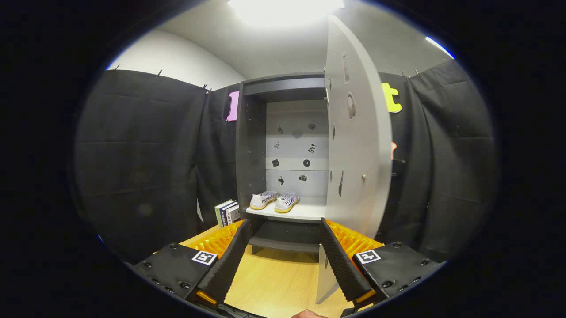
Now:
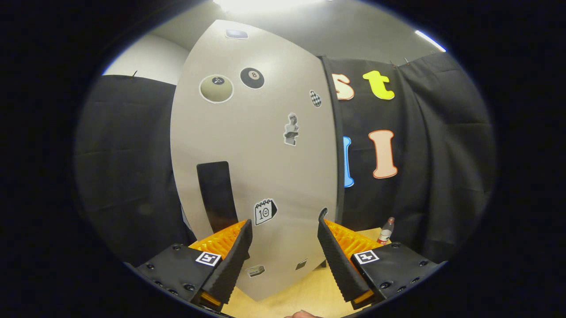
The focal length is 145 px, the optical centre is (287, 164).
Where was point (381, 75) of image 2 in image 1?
[391, 88]
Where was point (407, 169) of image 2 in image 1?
[409, 180]
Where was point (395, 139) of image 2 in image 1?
[399, 151]
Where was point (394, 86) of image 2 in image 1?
[403, 99]
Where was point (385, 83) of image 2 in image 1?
[394, 95]
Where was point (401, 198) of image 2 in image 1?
[402, 207]
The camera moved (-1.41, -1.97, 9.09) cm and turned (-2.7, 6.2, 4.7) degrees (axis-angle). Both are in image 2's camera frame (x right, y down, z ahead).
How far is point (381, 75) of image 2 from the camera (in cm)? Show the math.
In image 1: (391, 88)
Lens distortion: too large to triangulate
Estimated depth ~ 55.2 cm
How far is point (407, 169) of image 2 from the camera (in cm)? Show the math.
In image 1: (409, 180)
Lens distortion: too large to triangulate
Estimated depth ~ 58.1 cm
